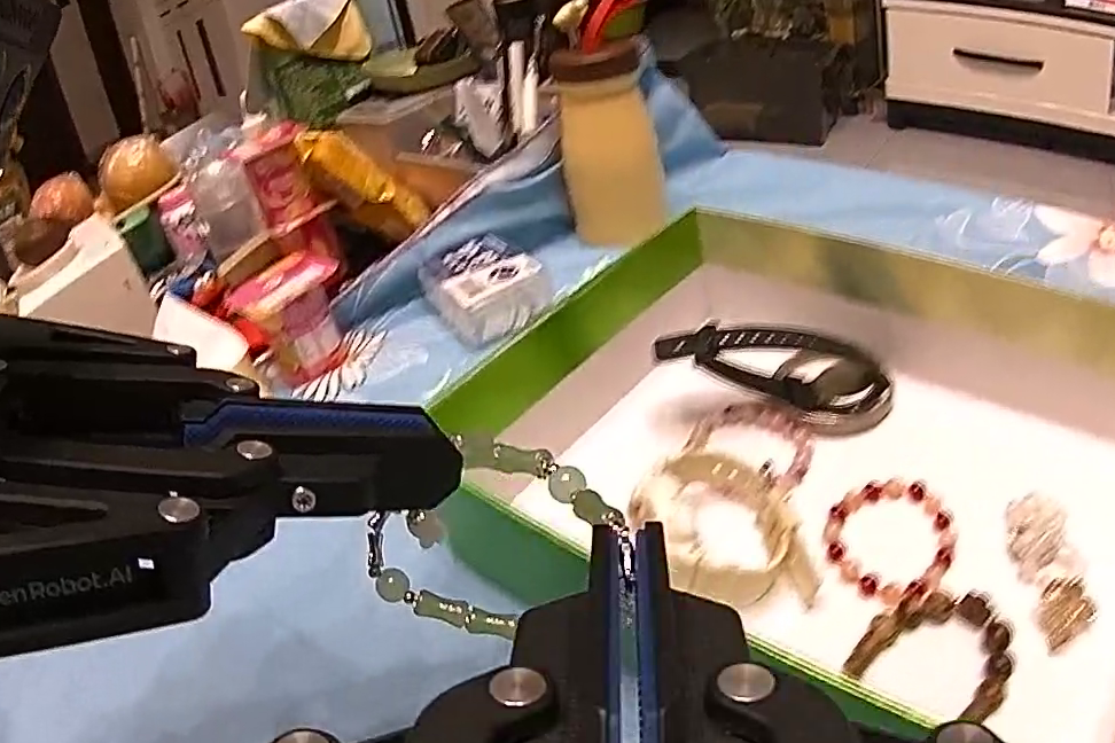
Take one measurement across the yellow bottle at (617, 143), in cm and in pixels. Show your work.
Physical size ≈ 6.4 cm
Endpoints: (562, 154), (655, 137)
Size in pixels = √((655 - 562)² + (154 - 137)²) = 95 px
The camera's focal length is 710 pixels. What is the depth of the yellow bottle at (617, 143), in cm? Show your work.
Distance = focal length · physical size / size in pixels = 710 · 6.4 / 95 = 47.8 cm
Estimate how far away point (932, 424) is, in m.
0.309
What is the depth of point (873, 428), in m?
0.314
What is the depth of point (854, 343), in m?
0.326
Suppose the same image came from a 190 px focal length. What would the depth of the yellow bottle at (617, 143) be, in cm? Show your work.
Distance = focal length · physical size / size in pixels = 190 · 6.4 / 95 = 12.8 cm
